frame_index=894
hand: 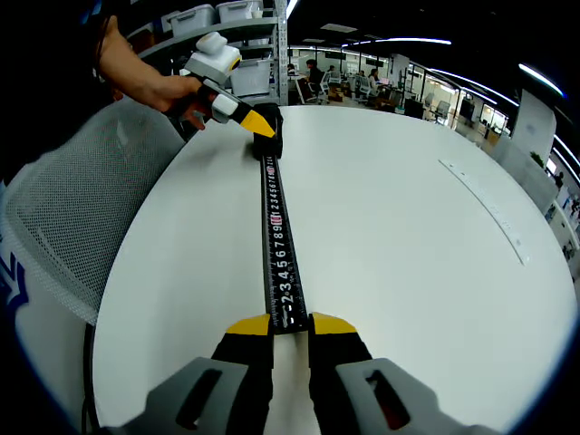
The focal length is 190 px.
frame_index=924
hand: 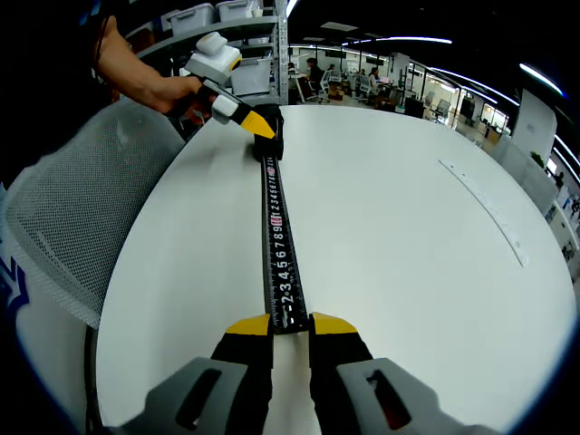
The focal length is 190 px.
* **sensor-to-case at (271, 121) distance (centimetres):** 26.0
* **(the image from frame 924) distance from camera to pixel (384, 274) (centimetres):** 15.7
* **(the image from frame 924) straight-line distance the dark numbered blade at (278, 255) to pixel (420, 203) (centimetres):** 20.9
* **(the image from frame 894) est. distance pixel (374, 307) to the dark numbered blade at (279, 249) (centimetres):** 9.2
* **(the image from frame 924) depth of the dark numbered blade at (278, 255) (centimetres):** 15.5
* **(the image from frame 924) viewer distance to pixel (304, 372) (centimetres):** 10.3
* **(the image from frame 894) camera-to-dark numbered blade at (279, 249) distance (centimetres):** 15.9
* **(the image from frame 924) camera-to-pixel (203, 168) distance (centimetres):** 29.1
